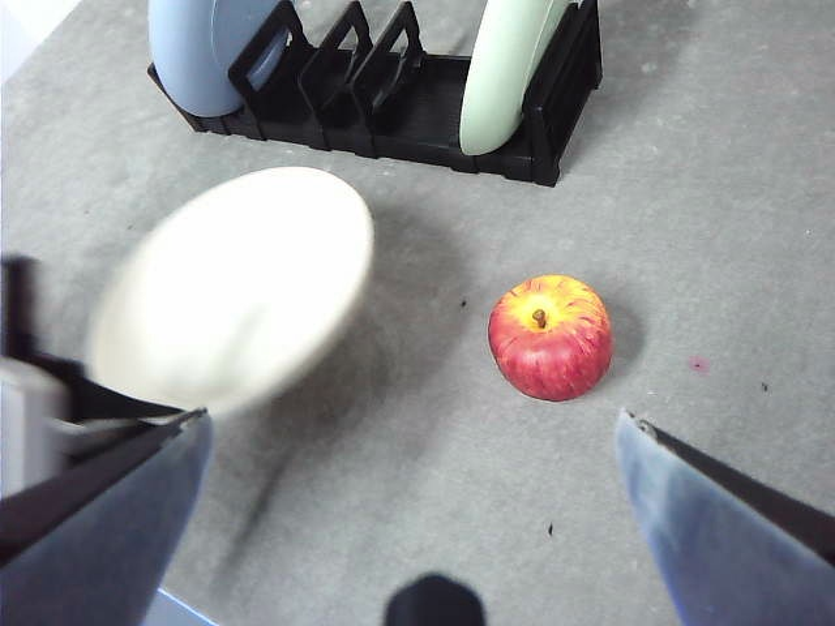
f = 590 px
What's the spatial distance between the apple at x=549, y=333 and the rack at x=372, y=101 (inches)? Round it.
About 11 in apart.
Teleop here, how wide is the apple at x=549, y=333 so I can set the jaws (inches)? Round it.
Somewhere near 3 in.
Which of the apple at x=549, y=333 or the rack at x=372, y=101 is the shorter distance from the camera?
It looks like the apple is nearer.
